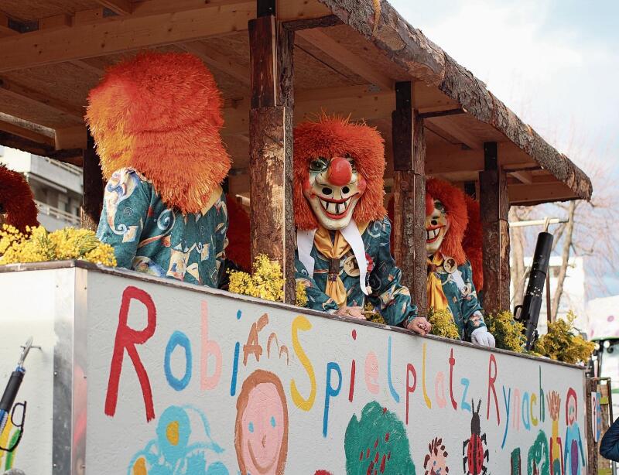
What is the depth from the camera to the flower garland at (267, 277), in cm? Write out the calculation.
Edges: (226, 272), (305, 289)
Actual size parallel to the image plane ≈ 36.6 cm
Size in pixels = √((305 - 226)² + (289 - 272)²) = 81 px
Focal length ≈ 990 px
Depth = focal length × actual size / size in pixels = 990 × 36.6 / 81 = 447.3 cm
